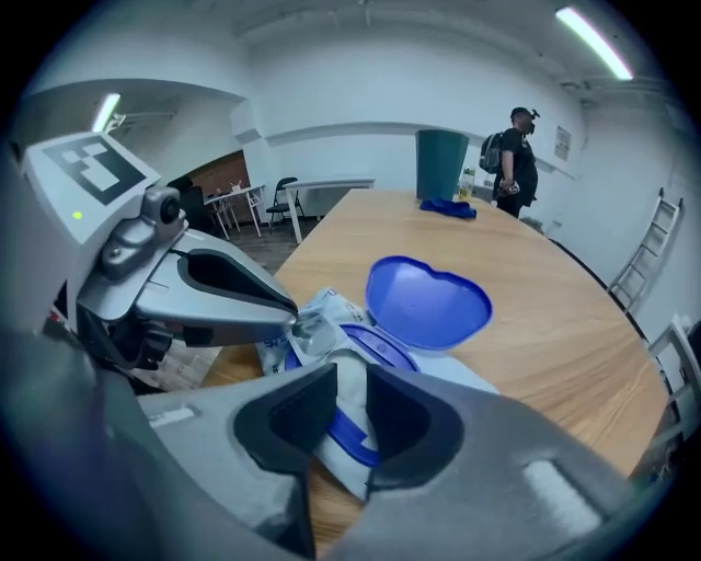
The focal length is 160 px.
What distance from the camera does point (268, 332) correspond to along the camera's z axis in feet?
0.345

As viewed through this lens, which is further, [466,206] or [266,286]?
[466,206]

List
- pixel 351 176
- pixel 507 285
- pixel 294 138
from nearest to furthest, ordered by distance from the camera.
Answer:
pixel 507 285 < pixel 351 176 < pixel 294 138

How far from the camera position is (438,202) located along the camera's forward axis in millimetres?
487

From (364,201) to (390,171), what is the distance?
6.770ft

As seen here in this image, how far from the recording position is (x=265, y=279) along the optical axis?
12.5 cm

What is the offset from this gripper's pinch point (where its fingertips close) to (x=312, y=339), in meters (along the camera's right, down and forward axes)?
(-0.025, -0.008, 0.018)

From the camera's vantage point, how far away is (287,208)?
210.1 centimetres

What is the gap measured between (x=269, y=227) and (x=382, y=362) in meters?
3.061

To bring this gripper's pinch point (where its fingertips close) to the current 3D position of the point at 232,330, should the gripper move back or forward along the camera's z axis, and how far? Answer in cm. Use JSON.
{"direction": "back", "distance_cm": 2.2}

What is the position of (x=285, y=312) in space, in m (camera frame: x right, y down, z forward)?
(-0.050, 0.023, 0.115)

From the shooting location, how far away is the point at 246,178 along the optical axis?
7.447ft

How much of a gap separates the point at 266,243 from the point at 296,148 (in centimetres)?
152.1

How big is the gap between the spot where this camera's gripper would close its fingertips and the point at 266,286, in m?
0.080

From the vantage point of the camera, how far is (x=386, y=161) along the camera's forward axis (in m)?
2.065

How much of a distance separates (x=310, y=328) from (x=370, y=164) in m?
2.663

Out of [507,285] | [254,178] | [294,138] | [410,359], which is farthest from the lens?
[254,178]

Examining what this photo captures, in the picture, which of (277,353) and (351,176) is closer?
(277,353)

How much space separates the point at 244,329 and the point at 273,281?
52mm

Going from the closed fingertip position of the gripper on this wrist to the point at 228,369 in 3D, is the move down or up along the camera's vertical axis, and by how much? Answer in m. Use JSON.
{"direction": "down", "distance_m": 0.032}

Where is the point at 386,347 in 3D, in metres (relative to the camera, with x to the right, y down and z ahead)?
(0.024, 0.049, 0.115)

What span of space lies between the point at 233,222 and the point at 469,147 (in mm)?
4307

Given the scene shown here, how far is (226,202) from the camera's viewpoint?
7.820ft

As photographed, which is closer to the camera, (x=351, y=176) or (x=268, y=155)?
(x=351, y=176)

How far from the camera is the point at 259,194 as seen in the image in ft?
7.348

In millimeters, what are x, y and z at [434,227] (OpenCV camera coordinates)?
(206, -138, 384)

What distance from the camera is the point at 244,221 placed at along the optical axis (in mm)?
2798
